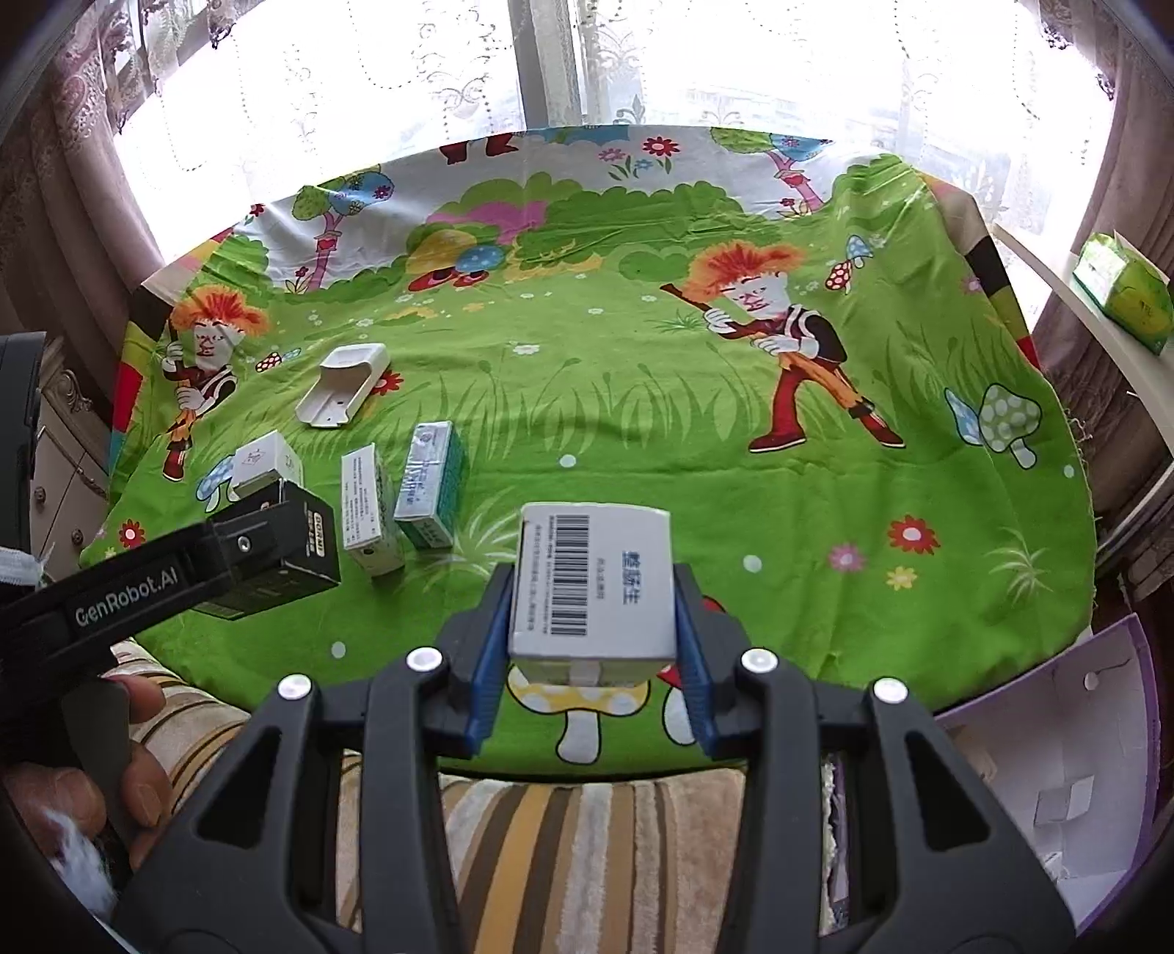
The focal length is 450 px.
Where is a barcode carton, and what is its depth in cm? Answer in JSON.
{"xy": [593, 581], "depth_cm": 10.2}
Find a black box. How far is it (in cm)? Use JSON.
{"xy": [303, 574], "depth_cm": 14.1}
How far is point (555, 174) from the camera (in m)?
0.469
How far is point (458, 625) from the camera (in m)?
0.090
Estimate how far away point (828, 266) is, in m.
0.355
